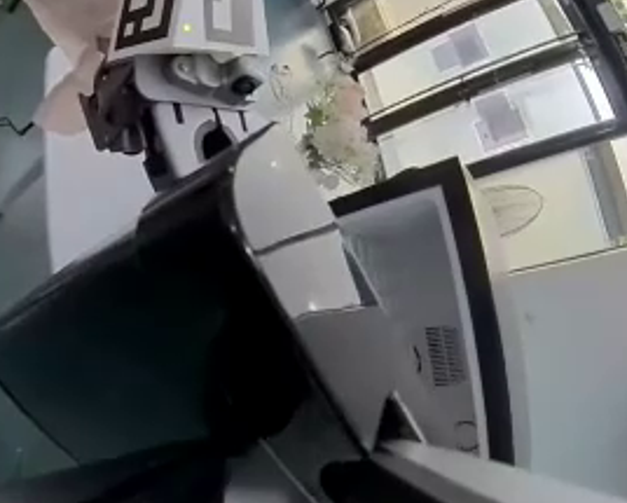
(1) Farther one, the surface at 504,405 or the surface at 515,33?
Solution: surface at 515,33
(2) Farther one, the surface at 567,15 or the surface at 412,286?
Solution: surface at 567,15
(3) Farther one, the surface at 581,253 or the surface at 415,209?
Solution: surface at 581,253
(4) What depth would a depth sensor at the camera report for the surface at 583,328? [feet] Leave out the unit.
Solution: 7.7
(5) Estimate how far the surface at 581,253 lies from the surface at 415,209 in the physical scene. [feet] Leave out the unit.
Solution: 10.0
